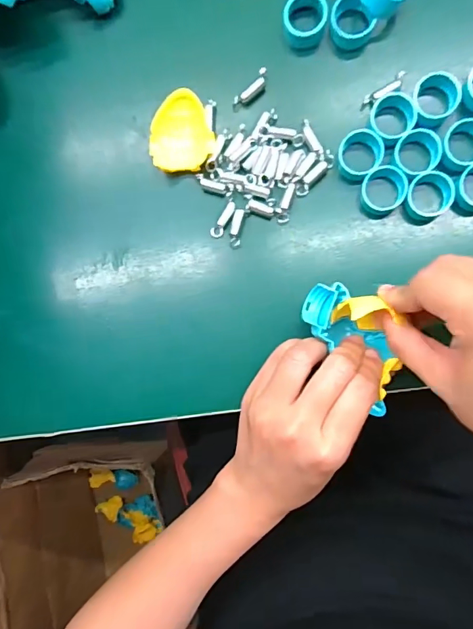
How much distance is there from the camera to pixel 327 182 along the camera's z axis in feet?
0.94

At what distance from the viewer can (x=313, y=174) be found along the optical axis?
28.1 centimetres

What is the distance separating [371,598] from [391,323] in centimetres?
20.9

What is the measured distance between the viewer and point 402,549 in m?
0.31

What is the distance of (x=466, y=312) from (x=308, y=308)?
0.09 meters

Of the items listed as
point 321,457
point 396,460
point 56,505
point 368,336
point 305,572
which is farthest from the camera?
point 56,505

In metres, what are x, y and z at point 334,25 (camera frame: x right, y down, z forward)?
(0.058, -0.162, 0.283)

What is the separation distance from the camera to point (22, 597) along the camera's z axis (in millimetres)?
634

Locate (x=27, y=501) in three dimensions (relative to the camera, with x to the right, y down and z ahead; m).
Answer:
(-0.352, 0.325, 0.689)

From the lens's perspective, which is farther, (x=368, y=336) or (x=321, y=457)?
(x=368, y=336)

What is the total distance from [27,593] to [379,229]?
77.3 cm

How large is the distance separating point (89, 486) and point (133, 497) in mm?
101

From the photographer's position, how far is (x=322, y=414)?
223mm

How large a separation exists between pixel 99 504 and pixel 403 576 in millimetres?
833

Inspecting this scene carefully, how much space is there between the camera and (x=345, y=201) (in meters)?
0.29

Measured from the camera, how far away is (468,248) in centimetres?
27.6

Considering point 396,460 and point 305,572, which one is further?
point 396,460

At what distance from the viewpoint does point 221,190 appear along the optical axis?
11.35 inches

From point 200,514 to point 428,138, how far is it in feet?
0.91

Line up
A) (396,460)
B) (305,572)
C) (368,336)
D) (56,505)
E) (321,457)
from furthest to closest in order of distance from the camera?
(56,505) → (396,460) → (305,572) → (368,336) → (321,457)

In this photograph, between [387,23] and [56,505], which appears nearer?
[387,23]

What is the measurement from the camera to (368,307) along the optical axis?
23.9cm

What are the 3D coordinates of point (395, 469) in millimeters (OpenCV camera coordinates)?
(140, 140, 360)
